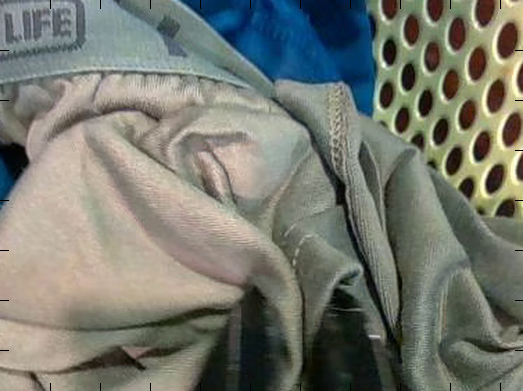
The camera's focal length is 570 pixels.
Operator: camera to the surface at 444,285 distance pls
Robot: 10.8 centimeters
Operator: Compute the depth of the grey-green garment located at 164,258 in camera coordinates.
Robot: 10.4 centimeters
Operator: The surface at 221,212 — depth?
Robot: 9.9 centimeters
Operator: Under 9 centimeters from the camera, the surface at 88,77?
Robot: no
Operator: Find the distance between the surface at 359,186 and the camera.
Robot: 11.4 centimeters
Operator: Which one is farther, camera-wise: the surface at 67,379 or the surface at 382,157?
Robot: the surface at 382,157
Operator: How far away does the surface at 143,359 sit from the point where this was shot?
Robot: 10.4 centimeters
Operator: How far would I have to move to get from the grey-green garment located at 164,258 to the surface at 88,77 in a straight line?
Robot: 4.4 centimeters
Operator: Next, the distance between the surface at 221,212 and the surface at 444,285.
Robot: 4.5 centimeters
